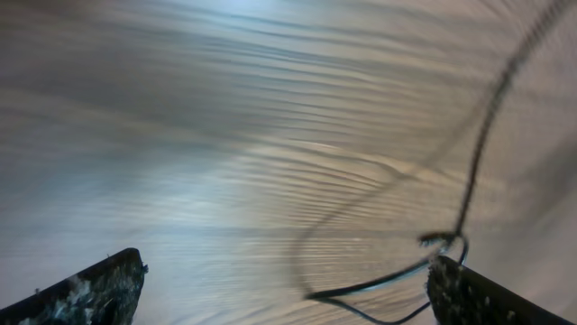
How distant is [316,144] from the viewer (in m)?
0.199

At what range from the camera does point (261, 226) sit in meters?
0.215

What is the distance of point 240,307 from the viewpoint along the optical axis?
25.2 centimetres

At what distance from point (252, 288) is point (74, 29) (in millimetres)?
213

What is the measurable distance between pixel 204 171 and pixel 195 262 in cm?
7.5

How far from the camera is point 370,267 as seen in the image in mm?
304

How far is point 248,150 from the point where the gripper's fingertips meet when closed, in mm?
98

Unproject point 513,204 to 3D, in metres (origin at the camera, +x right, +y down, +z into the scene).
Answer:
(0.282, 0.051, 0.364)

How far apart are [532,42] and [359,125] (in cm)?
16.4

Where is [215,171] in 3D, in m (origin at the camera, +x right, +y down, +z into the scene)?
(-0.045, 0.005, 0.178)

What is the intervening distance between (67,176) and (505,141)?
356 millimetres

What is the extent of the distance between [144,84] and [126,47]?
17 mm

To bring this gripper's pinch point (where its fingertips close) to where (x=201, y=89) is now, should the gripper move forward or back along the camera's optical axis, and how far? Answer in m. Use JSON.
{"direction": "forward", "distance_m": 0.056}

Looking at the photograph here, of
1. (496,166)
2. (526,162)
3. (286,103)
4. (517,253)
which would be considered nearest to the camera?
(286,103)

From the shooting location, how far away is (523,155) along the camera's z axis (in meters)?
0.315

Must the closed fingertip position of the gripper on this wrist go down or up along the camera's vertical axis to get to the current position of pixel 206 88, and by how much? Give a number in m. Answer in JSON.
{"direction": "up", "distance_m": 0.073}

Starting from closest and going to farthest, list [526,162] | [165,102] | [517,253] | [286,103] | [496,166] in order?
[165,102] < [286,103] < [496,166] < [526,162] < [517,253]

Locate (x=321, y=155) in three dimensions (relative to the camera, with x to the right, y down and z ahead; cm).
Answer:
(2.2, -0.6, 20.4)

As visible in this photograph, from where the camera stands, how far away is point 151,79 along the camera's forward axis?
0.140 meters

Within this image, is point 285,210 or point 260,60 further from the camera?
point 285,210

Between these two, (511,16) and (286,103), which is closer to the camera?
(286,103)

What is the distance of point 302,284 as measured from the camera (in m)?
0.271

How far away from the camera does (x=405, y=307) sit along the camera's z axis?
390 mm

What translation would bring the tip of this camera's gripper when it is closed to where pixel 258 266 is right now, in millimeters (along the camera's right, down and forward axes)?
(-24, 49, 141)

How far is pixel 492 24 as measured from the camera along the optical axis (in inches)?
8.12

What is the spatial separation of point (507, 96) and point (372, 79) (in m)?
0.149

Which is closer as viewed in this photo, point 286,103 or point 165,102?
point 165,102
